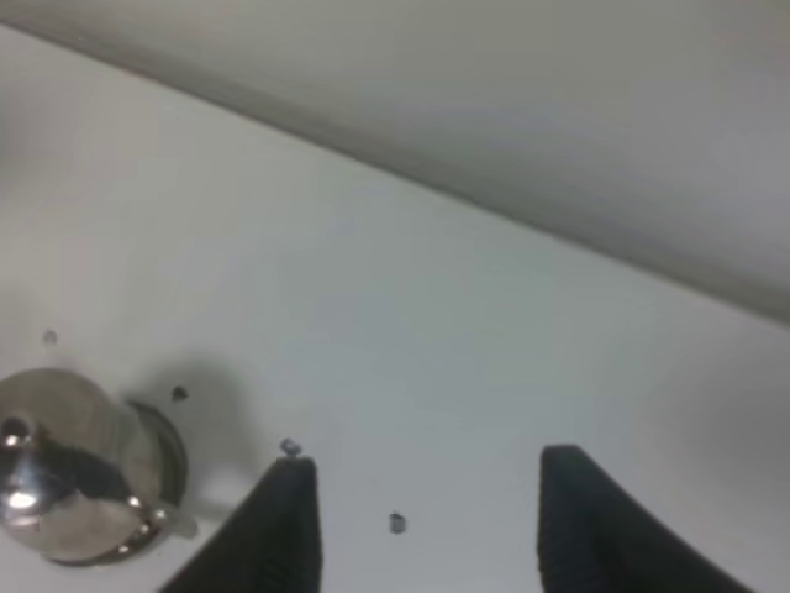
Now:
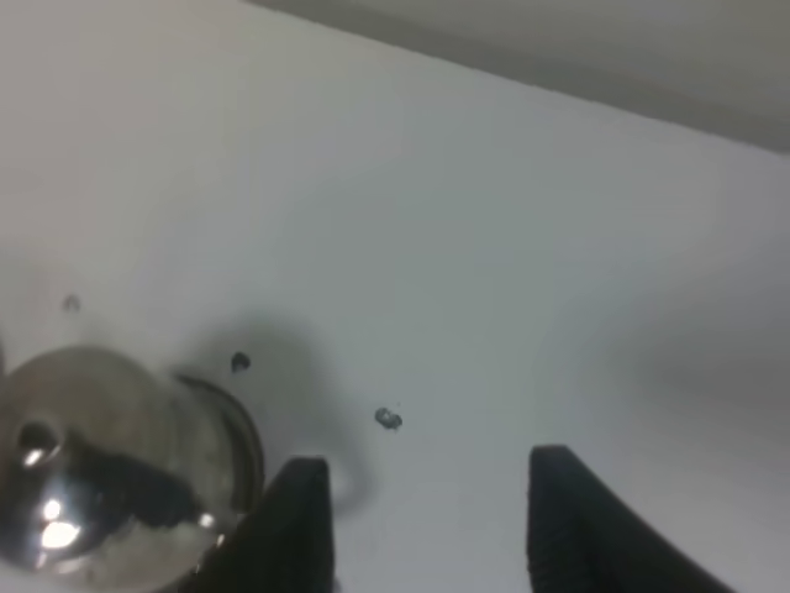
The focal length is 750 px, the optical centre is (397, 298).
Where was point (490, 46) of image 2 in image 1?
[413, 163]
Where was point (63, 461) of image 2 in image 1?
[32, 447]
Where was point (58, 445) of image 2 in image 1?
[29, 435]
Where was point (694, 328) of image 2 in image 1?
[531, 397]
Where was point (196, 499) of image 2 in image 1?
[128, 486]
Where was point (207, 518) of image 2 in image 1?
[135, 500]
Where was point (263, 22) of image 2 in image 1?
[234, 128]
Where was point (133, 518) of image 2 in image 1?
[78, 493]
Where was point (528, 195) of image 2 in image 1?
[421, 284]
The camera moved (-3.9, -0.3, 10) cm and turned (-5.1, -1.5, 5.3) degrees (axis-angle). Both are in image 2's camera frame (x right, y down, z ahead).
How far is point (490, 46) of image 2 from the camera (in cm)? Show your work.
Match in image 1: (413, 163)
Lens distortion: small
With the camera's turn undone = (413, 163) rotated by (5.1, 1.5, -5.3) degrees = (417, 91)
Disparity in x = 417 - 490 = -73 px
Pixels from centre = 417 - 397 = 20 px
Depth = (focal length · move right - pixels from centre · move ahead) / disparity = (750 · (-3.9) - 20 · 10) / (-73) = (-2925 - 200) / (-73) = -3125 / (-73) = 42.8 cm
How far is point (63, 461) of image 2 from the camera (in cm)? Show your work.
Match in image 1: (32, 447)
Lens distortion: small
With the camera's turn undone = (32, 447) rotated by (5.1, 1.5, -5.3) degrees = (73, 408)
Disparity in y = 408 - 461 = -53 px
Pixels from centre = 408 - 298 = 110 px
Depth = (focal length · move down - pixels from centre · move ahead) / disparity = (750 · (-0.3) - 110 · 10) / (-53) = (-225 - 1100) / (-53) = -1325 / (-53) = 25.0 cm
